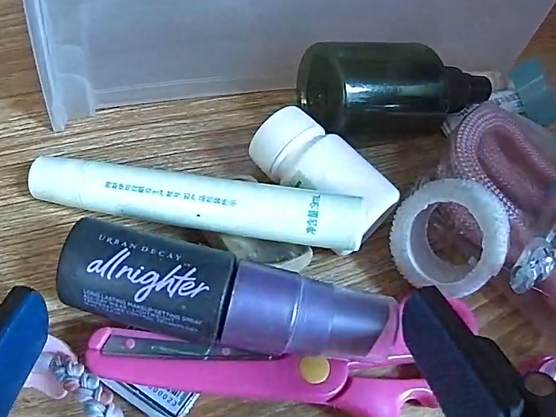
**The dark green bottle is the target. Which way does the pale tube have to move in the image to reach it, right or left?**
right

**Which way, left or right, should the tape roll be dragged across the image to reach the pale tube?**
left

**Would a finger opening of 3 centimetres be wide enough for the pale tube? (Y/N)**
Y

**Down or up in the picture: which way must the dark green bottle go to end up at the pale tube?**
down

